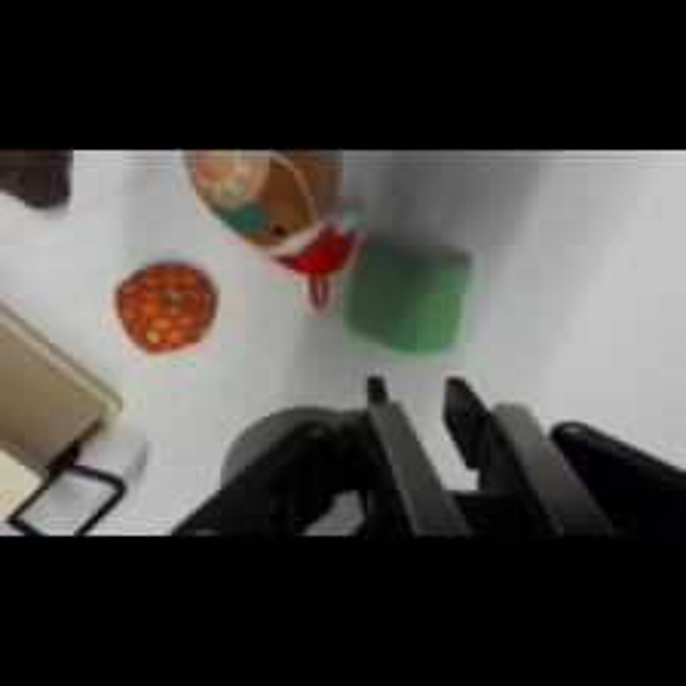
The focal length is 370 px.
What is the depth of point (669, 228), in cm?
31.8
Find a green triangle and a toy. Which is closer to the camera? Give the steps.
Green triangle: at (408, 295), depth ≈ 28.3 cm
Toy: at (277, 197), depth ≈ 22.6 cm
Depths: 22.6 < 28.3
Closer to the camera: toy
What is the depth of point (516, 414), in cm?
10.9
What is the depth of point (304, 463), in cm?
9.9
